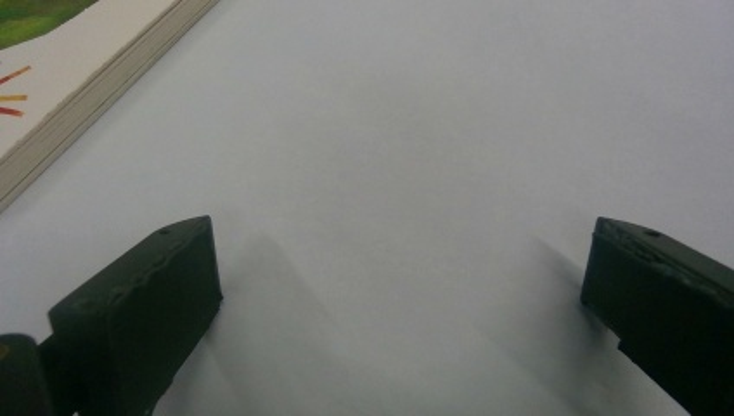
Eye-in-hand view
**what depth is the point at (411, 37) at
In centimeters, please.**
14

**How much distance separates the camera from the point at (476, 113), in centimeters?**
12

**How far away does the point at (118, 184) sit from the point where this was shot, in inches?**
4

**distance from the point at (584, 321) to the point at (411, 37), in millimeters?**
110

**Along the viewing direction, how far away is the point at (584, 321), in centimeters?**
9

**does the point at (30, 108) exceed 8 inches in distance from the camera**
Nope.

